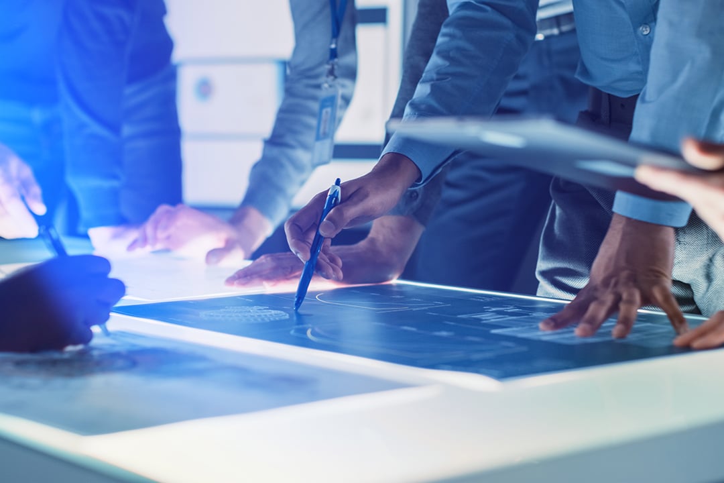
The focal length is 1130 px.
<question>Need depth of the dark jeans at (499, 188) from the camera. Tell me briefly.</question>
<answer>The dark jeans at (499, 188) appears at a camera distance of 173.0 cm.</answer>
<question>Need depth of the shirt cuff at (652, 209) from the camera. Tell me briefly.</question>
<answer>The shirt cuff at (652, 209) appears at a camera distance of 105.9 cm.</answer>
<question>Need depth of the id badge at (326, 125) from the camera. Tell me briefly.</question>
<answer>The id badge at (326, 125) appears at a camera distance of 157.5 cm.</answer>
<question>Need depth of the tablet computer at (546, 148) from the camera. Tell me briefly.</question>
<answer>The tablet computer at (546, 148) appears at a camera distance of 78.7 cm.</answer>
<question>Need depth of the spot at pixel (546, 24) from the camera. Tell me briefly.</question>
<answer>The spot at pixel (546, 24) appears at a camera distance of 158.4 cm.</answer>
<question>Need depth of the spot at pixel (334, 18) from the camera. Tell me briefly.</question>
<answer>The spot at pixel (334, 18) appears at a camera distance of 166.1 cm.</answer>
